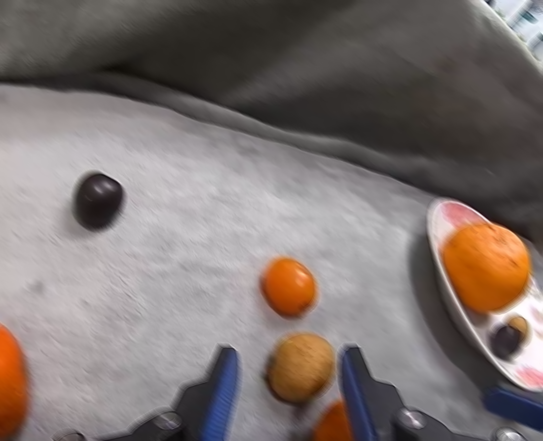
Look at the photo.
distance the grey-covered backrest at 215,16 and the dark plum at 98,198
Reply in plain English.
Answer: Best guess: 13.6 centimeters.
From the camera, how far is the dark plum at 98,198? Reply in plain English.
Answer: 13.6 centimeters, roughly.
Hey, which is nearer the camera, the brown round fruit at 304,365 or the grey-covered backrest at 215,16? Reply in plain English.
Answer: I'd say the brown round fruit.
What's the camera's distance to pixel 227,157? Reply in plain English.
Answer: It's about 21.6 centimeters away.
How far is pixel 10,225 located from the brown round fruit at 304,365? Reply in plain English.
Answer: Approximately 14.6 centimeters.
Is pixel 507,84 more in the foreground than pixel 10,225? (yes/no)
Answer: No
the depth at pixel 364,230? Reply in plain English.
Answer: 22.8 centimeters or so.
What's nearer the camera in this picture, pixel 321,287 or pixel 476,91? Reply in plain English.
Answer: Pixel 321,287, it seems.
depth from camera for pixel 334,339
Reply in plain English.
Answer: It's roughly 15.8 centimeters from the lens.
